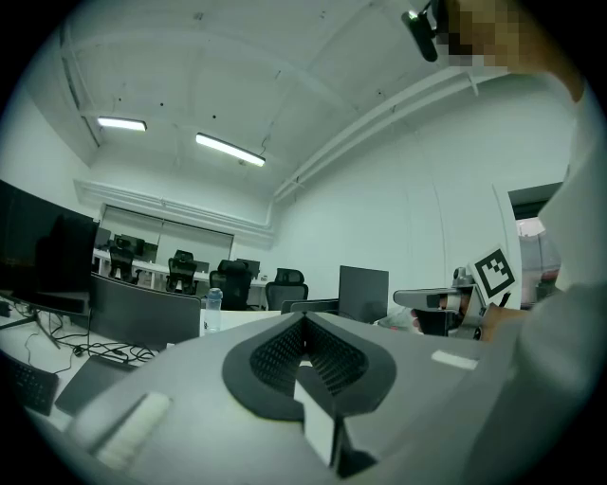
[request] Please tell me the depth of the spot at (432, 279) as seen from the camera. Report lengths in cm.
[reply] About 89.9 cm from the camera.
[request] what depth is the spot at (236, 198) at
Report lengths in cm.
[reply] The spot at (236, 198) sits about 330.6 cm away.
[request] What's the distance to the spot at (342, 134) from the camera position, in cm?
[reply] 151.7 cm from the camera.
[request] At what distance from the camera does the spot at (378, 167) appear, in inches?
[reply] It's roughly 61.6 in from the lens.
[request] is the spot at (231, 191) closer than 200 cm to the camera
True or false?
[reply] false
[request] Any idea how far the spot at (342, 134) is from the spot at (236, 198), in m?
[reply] 2.814 m
